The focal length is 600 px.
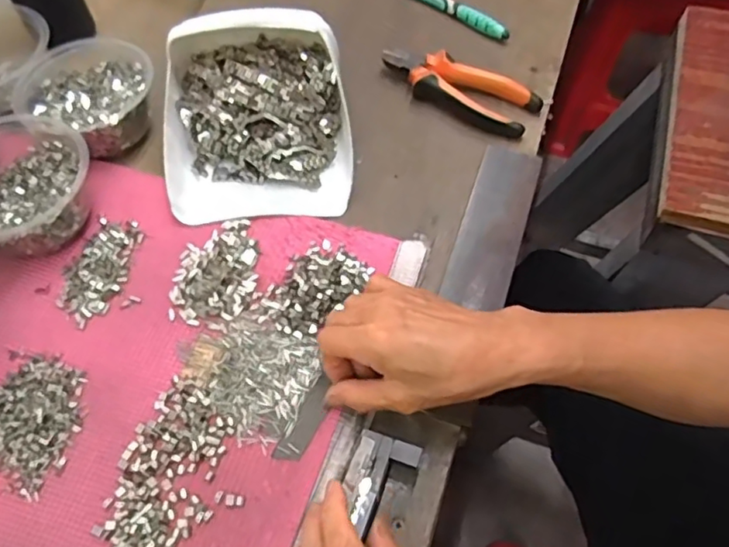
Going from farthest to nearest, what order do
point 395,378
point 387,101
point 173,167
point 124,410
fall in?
point 387,101, point 173,167, point 124,410, point 395,378

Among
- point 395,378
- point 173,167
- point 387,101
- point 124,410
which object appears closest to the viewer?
point 395,378

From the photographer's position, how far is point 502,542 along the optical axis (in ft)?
3.220

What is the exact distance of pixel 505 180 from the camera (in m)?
0.508

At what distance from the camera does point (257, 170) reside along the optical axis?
50.6 cm

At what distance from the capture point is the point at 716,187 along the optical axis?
21.68 inches

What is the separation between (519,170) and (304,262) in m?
0.200

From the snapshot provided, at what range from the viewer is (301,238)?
0.478 meters

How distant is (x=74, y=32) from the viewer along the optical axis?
1.957 ft

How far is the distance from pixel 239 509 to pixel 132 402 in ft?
0.353

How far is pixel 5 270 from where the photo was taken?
0.464 meters

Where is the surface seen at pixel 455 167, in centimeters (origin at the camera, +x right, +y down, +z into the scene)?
(8.0, -9.3, 53.2)

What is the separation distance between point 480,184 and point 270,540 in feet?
1.028

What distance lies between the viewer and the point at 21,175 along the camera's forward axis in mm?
490

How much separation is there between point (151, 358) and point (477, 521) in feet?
2.500

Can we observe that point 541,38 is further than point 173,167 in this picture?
Yes

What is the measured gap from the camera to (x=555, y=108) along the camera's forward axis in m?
1.333

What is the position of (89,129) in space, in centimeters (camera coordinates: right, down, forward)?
(-22.8, -12.0, 49.5)

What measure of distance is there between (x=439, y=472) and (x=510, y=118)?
312 millimetres

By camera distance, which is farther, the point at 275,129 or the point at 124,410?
the point at 275,129

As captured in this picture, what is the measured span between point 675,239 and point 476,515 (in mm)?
632

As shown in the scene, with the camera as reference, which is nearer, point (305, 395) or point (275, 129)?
point (305, 395)

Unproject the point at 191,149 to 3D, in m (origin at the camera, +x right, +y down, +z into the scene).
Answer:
(-0.148, -0.106, 0.514)
